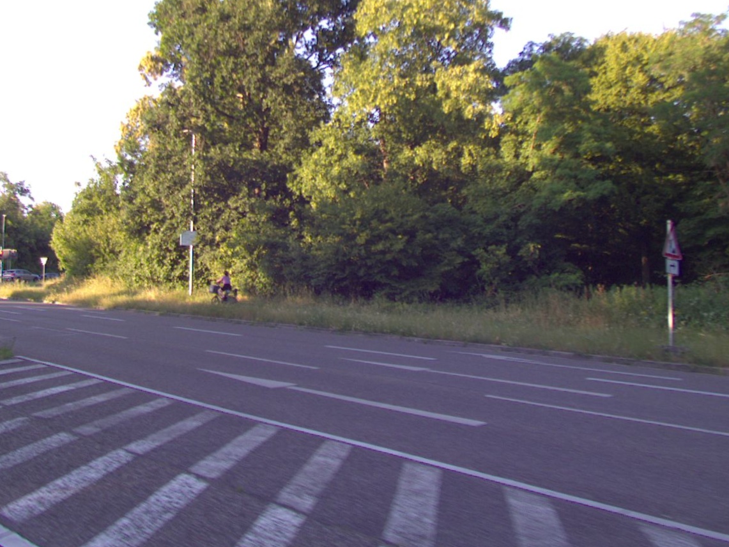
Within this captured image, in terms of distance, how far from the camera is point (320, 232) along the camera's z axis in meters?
29.1

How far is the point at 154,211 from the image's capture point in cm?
3395

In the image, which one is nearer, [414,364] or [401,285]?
[414,364]

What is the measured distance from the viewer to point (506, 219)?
1062 inches

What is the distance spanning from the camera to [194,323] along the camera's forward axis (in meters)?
23.0

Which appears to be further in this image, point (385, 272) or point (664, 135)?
point (664, 135)

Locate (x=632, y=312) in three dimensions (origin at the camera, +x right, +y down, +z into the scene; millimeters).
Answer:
(7903, 1104, 20195)

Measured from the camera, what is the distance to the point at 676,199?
31626mm

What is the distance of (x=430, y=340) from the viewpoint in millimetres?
17569

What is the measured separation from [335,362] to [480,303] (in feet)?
44.3

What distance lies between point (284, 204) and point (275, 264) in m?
6.27

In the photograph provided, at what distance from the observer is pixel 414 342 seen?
58.3 feet

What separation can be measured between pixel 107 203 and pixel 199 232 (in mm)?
21630

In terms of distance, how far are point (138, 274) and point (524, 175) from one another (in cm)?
2383

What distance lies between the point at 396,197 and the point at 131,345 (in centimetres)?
1697

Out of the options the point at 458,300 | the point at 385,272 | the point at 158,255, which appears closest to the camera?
the point at 385,272

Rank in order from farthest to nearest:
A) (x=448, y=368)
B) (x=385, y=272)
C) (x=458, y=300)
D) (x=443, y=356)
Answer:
1. (x=458, y=300)
2. (x=385, y=272)
3. (x=443, y=356)
4. (x=448, y=368)

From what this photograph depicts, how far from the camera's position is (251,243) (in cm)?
2847

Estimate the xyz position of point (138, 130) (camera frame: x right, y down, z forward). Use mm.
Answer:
(-14723, -9073, 39960)

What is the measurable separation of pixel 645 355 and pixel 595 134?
14.4 m

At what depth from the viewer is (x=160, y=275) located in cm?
3651

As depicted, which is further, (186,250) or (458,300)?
(186,250)

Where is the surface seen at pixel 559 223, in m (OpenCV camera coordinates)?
(8.17, -2.10, 28.23)
